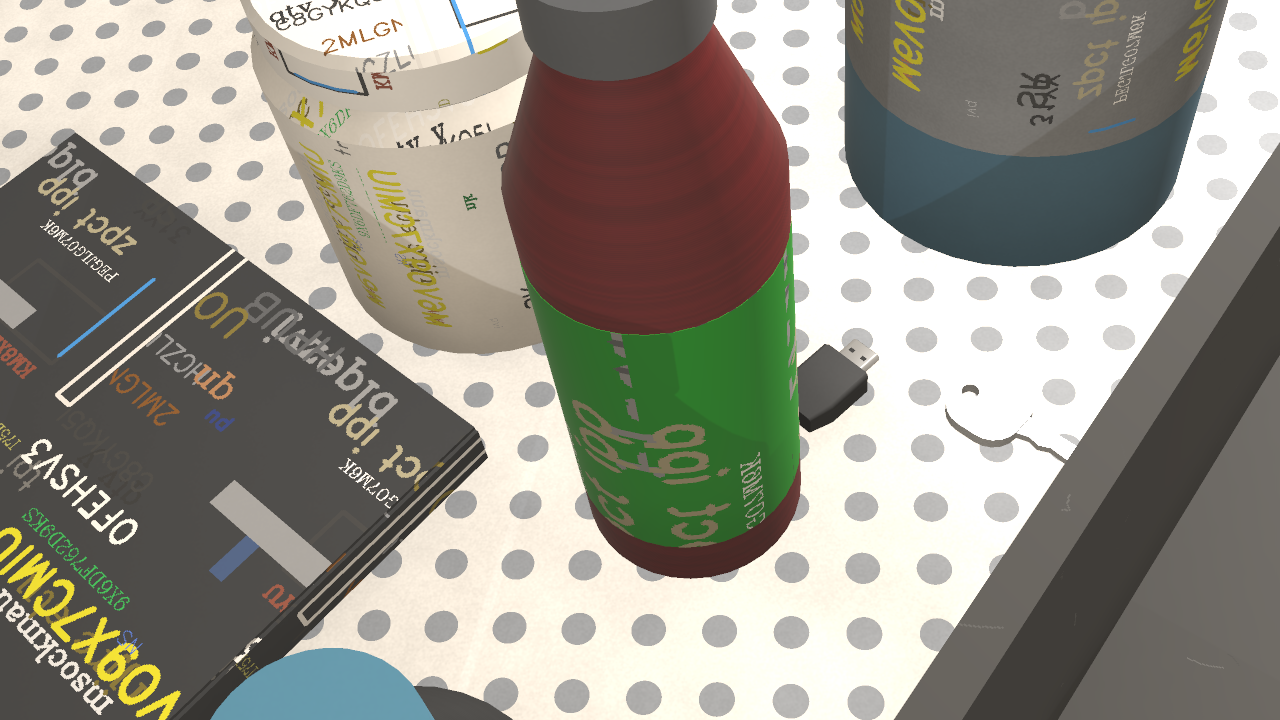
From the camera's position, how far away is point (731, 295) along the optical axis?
9.42 inches

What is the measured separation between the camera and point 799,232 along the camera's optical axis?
14.58 inches

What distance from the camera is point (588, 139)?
21.7 centimetres

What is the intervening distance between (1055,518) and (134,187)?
0.29 meters

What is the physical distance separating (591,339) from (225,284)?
155mm

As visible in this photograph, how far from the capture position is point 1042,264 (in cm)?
35.5

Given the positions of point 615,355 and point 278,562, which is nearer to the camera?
point 615,355

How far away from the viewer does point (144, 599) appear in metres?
0.31

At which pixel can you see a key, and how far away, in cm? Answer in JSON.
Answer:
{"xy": [1000, 414], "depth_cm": 32.8}

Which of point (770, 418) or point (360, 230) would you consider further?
point (360, 230)

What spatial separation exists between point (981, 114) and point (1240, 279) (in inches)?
4.91

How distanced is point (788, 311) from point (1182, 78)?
0.398 feet

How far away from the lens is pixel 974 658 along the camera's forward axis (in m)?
0.17

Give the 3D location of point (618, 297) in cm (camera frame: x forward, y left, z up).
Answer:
(23.4, 0.4, 1.0)

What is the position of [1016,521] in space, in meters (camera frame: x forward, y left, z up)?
(0.315, -0.084, -0.036)

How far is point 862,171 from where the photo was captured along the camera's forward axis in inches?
14.47

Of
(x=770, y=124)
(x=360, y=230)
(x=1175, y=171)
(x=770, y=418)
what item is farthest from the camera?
(x=1175, y=171)

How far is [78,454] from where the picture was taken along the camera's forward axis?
33.9 cm
